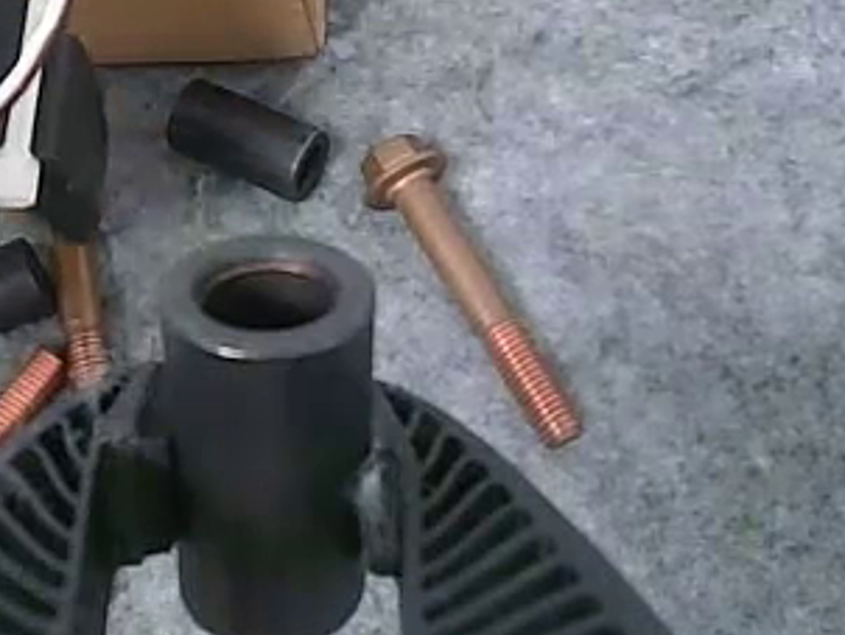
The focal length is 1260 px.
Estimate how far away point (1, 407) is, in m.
0.273
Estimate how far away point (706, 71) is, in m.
0.296
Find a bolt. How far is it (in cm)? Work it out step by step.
Position in the image: (404, 166)
Edge pixels: (387, 141), (537, 435)
Apparent size = √((537 − 387)² + (435 − 141)²) = 330 px
Actual size ≈ 7.1 cm
Depth = focal length × actual size / apparent size = 1260 × 7.1 / 330 = 27.1 cm
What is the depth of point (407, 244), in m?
0.286
